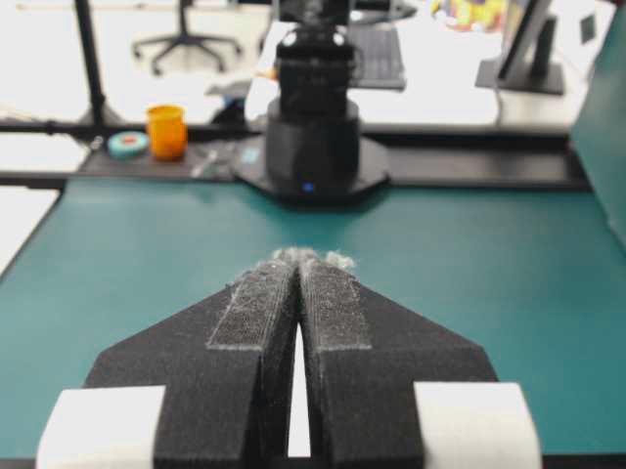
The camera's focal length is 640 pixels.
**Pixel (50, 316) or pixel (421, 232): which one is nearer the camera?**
Pixel (50, 316)

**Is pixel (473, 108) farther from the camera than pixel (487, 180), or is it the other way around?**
Pixel (473, 108)

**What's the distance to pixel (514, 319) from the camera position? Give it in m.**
~0.587 m

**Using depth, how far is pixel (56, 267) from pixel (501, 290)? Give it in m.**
~0.443 m

